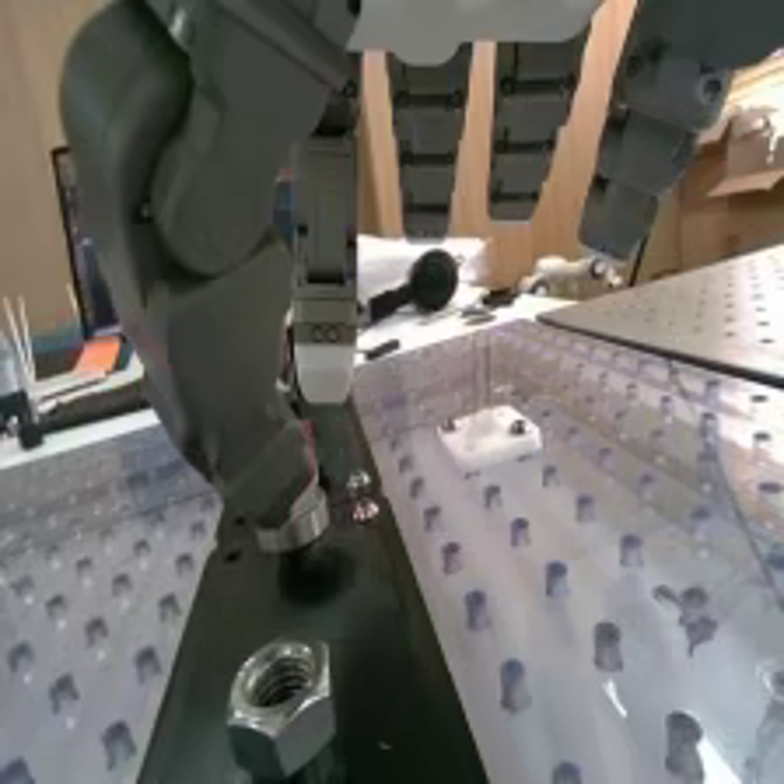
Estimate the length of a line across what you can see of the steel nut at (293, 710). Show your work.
True size ~ 1.8 cm
Opposite edges: (229, 710), (330, 710)
Size in the image = 330 - 229 = 101 px
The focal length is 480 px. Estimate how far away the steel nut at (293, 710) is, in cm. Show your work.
Distance = focal length * true size / size in the image = 480 * 1.8 / 101 = 8.6 cm
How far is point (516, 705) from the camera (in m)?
0.105
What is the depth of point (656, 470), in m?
0.174
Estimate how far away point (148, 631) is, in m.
0.157
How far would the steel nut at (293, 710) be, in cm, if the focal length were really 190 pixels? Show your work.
Distance = focal length * true size / size in the image = 190 * 1.8 / 101 = 3.4 cm
